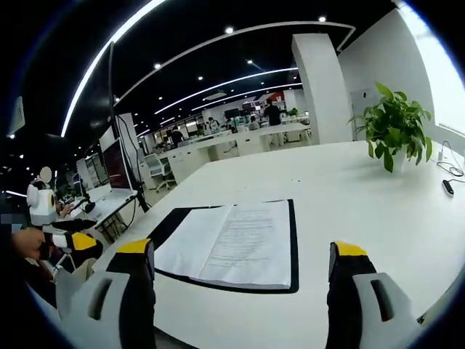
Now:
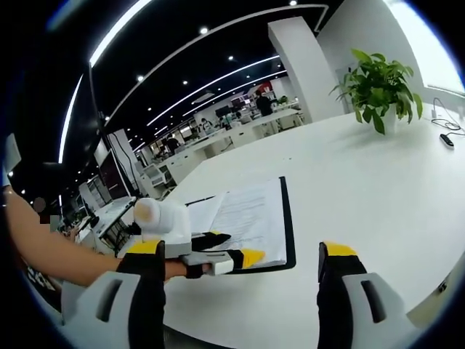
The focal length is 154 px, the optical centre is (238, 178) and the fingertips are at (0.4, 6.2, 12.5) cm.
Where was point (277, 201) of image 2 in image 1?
[284, 225]
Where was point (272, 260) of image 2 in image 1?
[276, 283]
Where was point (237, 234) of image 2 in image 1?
[243, 252]
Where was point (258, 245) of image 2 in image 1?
[263, 266]
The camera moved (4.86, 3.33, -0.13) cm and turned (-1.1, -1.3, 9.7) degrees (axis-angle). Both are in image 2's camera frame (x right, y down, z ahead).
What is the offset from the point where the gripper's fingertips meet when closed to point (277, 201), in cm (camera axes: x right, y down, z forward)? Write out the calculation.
In image 1: (284, 225)
Lens distortion: too large to triangulate
Estimated depth ≈ 36.2 cm
Right of the camera ≈ 9.3 cm
Down from the camera ≈ 5.7 cm
Offset = (right, down, depth) − fingertips = (9.3, 5.7, 36.2) − (0.4, 6.2, 12.5) = (8.9, -0.5, 23.7) cm
Between the fingers? no
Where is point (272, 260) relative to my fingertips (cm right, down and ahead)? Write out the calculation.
In image 1: (276, 283)
Lens distortion: too large to triangulate
Estimated depth ≈ 21.9 cm
Right of the camera ≈ 5.4 cm
Down from the camera ≈ 13.3 cm
Offset = (right, down, depth) − fingertips = (5.4, 13.3, 21.9) − (0.4, 6.2, 12.5) = (5.0, 7.1, 9.4) cm
Between the fingers? no
